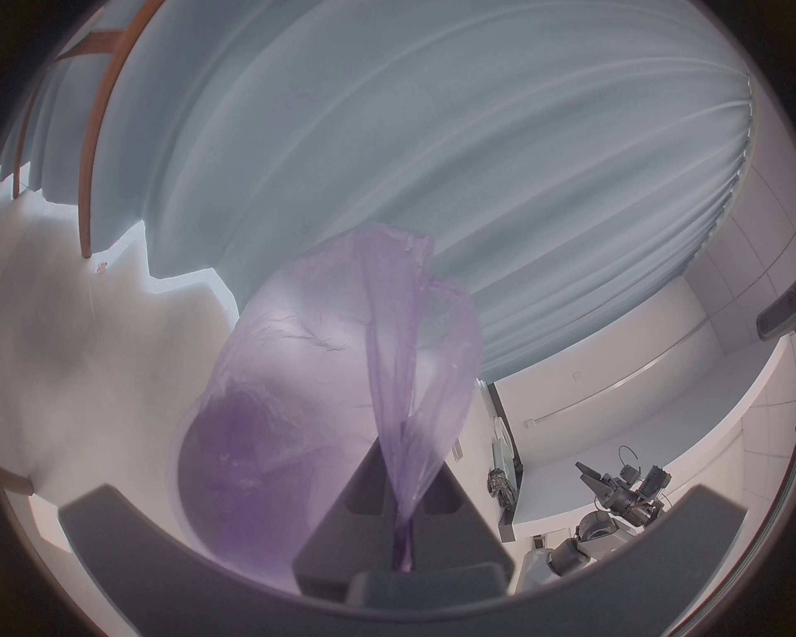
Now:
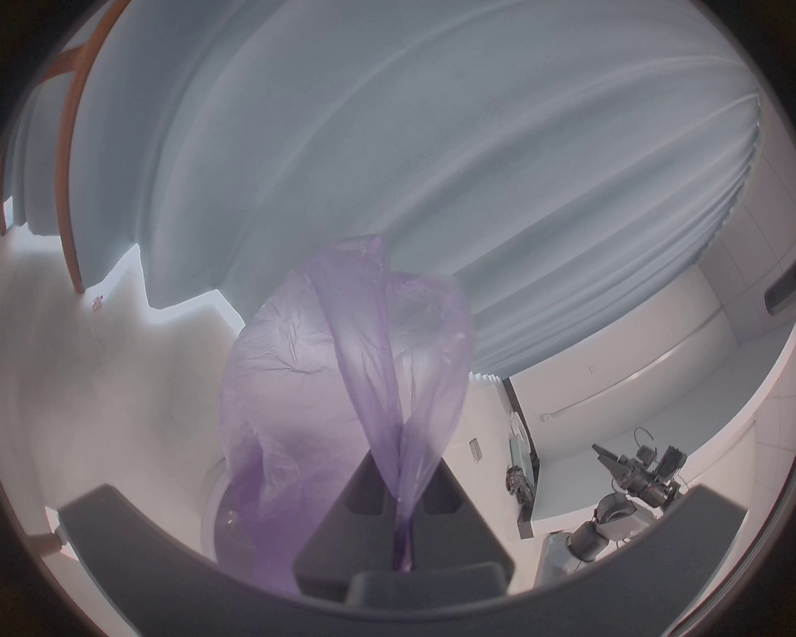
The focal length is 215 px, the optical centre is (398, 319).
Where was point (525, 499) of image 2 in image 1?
[507, 502]
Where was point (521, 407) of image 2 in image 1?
[505, 412]
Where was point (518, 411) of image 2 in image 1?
[502, 416]
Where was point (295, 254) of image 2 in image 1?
[286, 234]
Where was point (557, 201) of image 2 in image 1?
[524, 197]
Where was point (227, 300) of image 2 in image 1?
[221, 278]
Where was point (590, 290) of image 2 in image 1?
[570, 292]
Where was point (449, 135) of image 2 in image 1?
[419, 136]
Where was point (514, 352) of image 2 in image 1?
[497, 354]
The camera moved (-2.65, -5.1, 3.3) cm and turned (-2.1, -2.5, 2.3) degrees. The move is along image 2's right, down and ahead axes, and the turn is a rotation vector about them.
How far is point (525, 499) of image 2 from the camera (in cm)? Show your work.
Match in image 1: (507, 502)
Lens distortion: too large to triangulate
Depth ≈ 99.9 cm
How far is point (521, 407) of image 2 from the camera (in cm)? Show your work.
Match in image 1: (505, 412)
Lens distortion: too large to triangulate
Depth ≈ 186.2 cm
